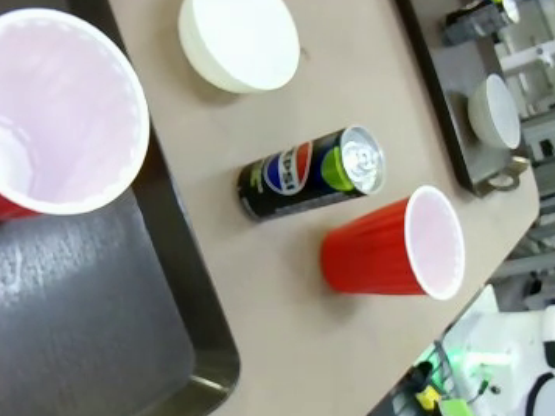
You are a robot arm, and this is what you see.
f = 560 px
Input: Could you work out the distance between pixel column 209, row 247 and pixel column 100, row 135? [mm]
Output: 173 mm or so.
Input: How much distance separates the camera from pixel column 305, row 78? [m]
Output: Maybe 0.572 m.
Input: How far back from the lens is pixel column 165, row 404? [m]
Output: Roughly 0.385 m.
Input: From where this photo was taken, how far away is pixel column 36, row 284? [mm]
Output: 334 mm from the camera.
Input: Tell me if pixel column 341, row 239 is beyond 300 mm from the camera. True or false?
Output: true
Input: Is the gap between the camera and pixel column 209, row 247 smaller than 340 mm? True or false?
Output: false
